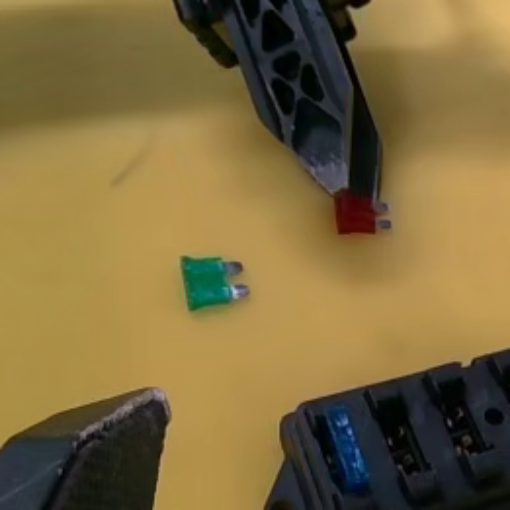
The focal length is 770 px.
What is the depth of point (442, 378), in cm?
19.6
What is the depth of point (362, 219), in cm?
25.5
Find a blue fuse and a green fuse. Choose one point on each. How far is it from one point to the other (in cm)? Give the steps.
Blue fuse: at (352, 471), depth ≈ 18.1 cm
Green fuse: at (206, 276), depth ≈ 24.0 cm
Offset across the image ≈ 7.0 cm
Depth offset = 24.0 − 18.1 = 5.9 cm
Distance = √(offset across the image² + depth offset²) = √(7.0² + 5.9²) = 9.2 cm
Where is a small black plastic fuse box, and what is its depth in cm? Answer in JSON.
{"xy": [419, 479], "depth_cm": 18.1}
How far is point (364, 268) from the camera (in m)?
0.252
